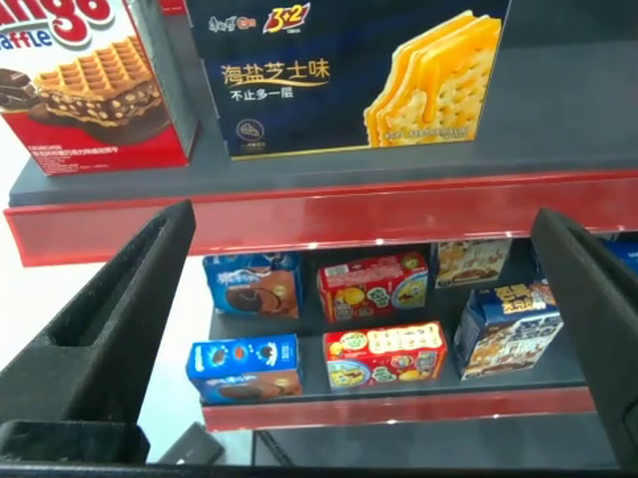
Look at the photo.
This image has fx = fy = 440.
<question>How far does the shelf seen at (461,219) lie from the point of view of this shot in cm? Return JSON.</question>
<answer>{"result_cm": 26.0}</answer>
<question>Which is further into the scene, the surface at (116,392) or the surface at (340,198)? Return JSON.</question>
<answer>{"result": "surface at (340,198)"}</answer>
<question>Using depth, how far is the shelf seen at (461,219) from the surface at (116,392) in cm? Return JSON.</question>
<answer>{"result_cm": 22.0}</answer>
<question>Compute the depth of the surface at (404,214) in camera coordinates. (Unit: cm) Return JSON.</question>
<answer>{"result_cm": 25.8}</answer>
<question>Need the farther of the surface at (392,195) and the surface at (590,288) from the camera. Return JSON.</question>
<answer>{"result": "surface at (392,195)"}</answer>
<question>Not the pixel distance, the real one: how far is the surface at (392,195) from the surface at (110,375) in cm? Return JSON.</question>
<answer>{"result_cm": 19.3}</answer>
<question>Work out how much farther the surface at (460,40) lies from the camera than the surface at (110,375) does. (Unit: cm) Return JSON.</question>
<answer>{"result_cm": 13.2}</answer>
